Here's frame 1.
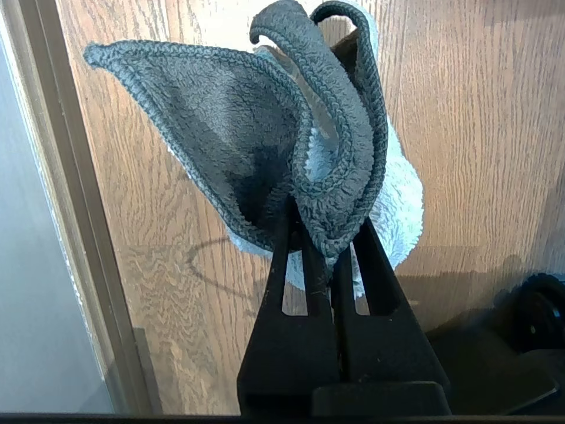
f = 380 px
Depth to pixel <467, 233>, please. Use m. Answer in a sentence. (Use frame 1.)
It's roughly 0.505 meters from the lens.
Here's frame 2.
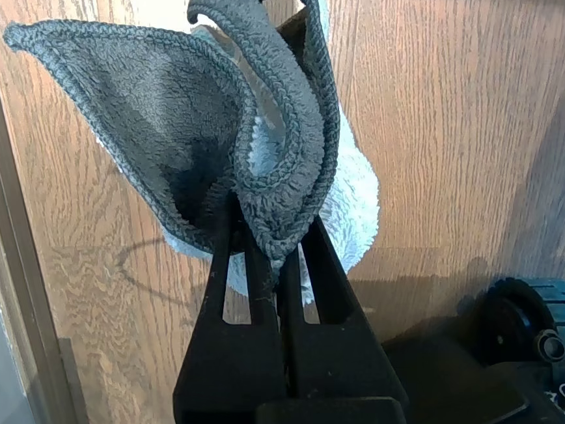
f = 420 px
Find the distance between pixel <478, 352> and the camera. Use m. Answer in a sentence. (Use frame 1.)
It's roughly 0.447 meters from the lens.
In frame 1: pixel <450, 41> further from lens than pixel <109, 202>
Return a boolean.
False
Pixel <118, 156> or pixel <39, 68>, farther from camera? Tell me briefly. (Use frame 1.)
Farther: pixel <118, 156>
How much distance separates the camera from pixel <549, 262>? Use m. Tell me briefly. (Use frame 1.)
Somewhere near 0.518 meters.
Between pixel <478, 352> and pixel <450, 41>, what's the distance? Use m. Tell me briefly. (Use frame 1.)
About 0.356 meters apart.
